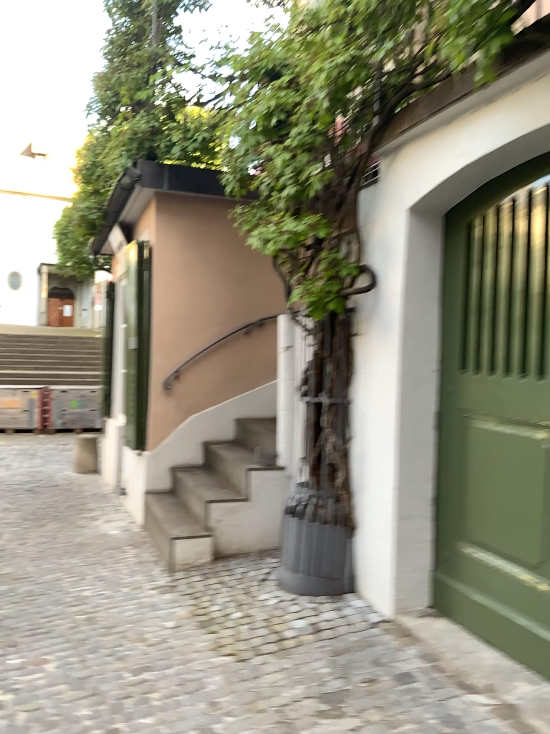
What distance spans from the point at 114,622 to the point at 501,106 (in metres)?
2.76

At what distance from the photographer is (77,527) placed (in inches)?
182

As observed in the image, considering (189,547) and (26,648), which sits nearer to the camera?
(26,648)

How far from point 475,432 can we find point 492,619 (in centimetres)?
74

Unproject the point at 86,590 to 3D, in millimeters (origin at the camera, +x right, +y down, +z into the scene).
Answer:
(-1023, 1260, 3334)

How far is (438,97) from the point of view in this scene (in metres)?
2.49

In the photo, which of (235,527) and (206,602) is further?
(235,527)

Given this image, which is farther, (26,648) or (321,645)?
(26,648)

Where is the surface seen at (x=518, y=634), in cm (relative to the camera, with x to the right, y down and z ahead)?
(92, 103, 231)

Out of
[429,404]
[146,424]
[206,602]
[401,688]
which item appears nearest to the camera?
[401,688]

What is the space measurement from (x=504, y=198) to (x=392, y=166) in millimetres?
669

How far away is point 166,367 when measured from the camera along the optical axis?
488 centimetres

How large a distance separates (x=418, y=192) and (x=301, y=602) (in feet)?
6.49

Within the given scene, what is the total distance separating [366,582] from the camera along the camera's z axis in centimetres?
295

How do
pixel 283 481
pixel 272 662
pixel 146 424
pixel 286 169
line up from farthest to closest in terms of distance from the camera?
1. pixel 146 424
2. pixel 283 481
3. pixel 286 169
4. pixel 272 662

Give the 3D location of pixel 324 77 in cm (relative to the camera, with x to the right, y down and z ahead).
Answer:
(23, -131, 285)

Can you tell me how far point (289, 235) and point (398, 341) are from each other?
83 centimetres

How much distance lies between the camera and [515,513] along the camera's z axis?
2375 mm

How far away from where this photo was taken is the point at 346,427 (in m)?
3.23

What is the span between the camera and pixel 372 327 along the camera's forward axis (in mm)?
3055

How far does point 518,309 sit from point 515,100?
760 mm

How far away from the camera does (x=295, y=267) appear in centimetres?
382

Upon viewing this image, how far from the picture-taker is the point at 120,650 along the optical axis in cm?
260
